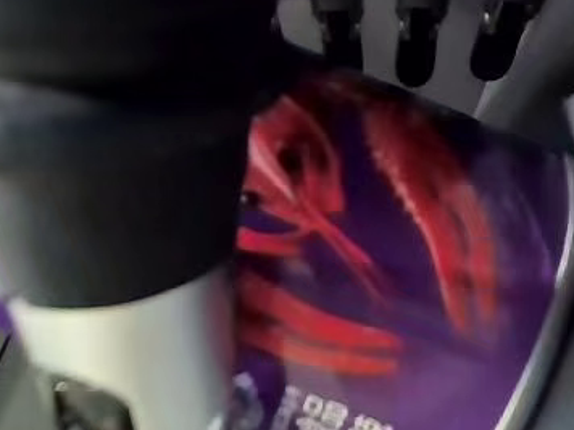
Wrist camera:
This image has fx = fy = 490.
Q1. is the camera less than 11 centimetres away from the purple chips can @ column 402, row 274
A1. yes

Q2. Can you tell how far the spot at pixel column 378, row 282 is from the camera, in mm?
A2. 79

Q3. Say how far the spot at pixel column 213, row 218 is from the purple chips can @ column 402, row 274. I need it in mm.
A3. 33

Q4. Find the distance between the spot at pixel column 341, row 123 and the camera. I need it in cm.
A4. 8.3

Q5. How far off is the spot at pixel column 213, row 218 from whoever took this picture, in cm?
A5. 6.3

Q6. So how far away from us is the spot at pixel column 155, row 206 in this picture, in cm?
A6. 5.8

